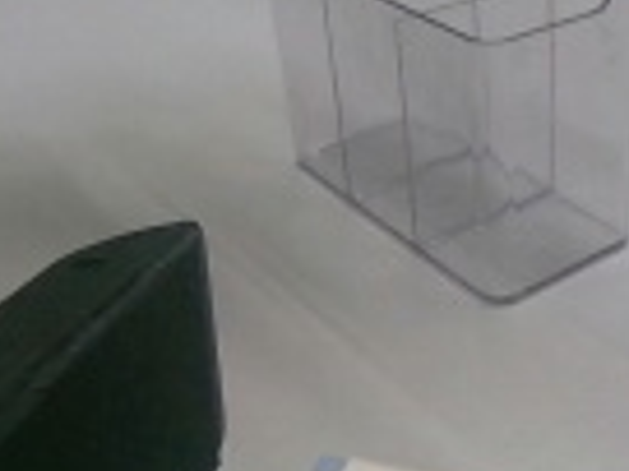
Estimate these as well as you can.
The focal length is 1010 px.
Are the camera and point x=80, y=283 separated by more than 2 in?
Yes
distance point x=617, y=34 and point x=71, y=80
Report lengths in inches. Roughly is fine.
approx 11 in
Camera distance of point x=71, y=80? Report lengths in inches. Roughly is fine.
Looks like 19 in.
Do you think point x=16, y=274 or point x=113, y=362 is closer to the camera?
point x=113, y=362
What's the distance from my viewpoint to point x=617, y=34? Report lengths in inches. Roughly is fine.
The depth is 11 in.
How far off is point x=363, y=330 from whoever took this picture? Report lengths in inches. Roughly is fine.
I'd say 12 in.
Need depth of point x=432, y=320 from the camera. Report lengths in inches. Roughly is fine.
12 in, roughly.
